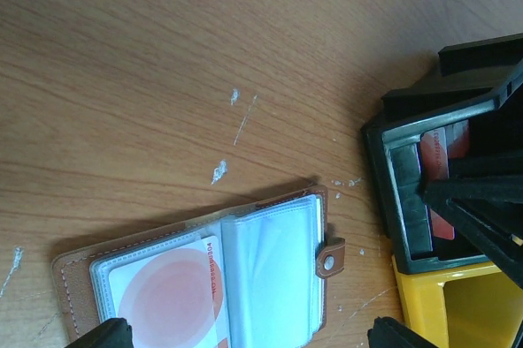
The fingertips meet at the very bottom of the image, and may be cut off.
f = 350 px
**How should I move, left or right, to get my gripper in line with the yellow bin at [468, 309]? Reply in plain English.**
Easy: right.

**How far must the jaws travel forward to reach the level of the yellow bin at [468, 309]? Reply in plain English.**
Estimated 19.6 centimetres.

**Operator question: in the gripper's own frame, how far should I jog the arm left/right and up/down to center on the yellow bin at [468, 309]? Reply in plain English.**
Go 21.7 centimetres to the right and 15.5 centimetres down.

